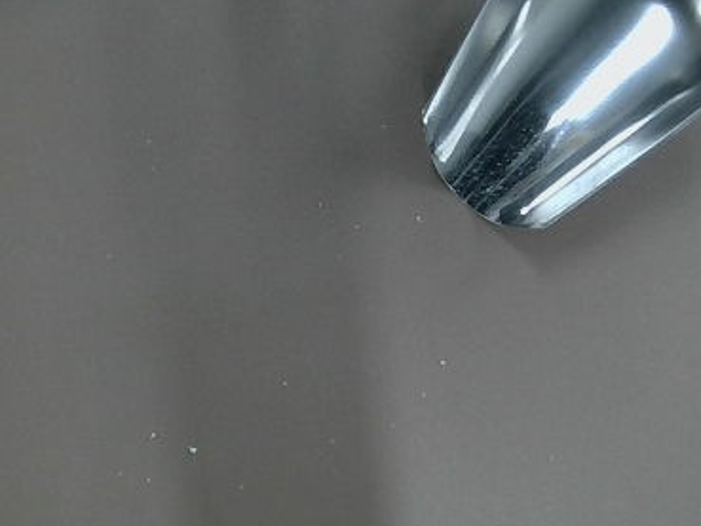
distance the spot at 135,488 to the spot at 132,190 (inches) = 5
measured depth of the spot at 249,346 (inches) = 15
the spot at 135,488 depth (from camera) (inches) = 16
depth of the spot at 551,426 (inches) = 14
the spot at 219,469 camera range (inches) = 15
